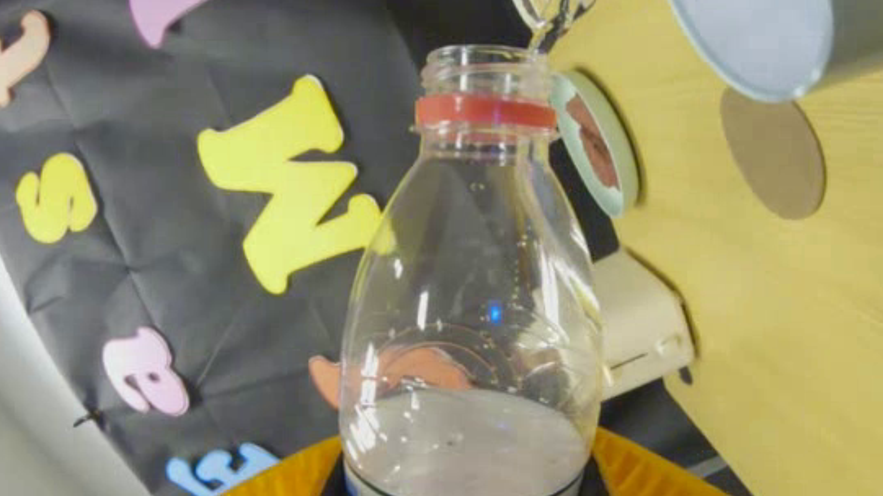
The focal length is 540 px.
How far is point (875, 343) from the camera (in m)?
0.230
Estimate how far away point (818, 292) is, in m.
0.285
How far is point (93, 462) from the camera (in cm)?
125.4
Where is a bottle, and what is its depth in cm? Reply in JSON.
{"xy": [472, 382], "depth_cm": 10.1}
